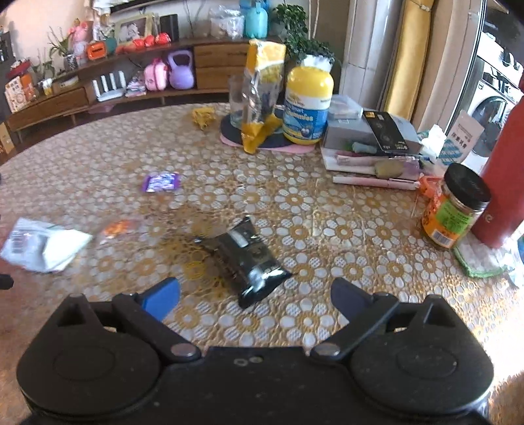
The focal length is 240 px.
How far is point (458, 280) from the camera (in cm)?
20.0
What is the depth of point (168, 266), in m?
0.213
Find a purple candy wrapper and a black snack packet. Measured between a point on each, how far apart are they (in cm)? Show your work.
Purple candy wrapper: at (164, 182), depth ≈ 27.3 cm
Black snack packet: at (244, 259), depth ≈ 19.2 cm
Difference in the image plane ≈ 12.6 cm
Depth difference = 27.3 − 19.2 = 8.1 cm
Straight-line distance = √(difference in the image plane² + depth difference²) = √(12.6² + 8.1²) = 15.0 cm
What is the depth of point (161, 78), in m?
1.270
